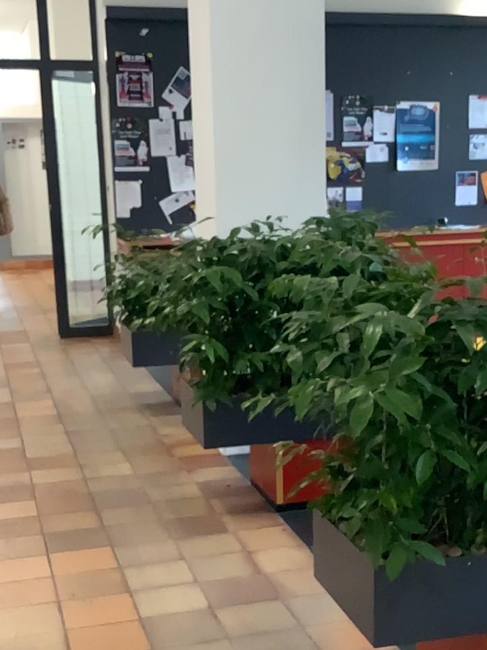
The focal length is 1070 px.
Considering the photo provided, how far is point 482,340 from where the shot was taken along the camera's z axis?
2.68 m

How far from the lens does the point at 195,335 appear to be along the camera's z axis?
4.64 meters

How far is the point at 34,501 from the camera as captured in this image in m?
4.76

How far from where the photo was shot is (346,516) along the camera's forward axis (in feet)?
8.71

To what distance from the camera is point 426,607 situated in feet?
8.64

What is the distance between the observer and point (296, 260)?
313cm

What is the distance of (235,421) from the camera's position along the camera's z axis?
473cm

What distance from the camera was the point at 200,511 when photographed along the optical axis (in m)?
4.61

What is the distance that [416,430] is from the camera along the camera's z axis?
8.33ft
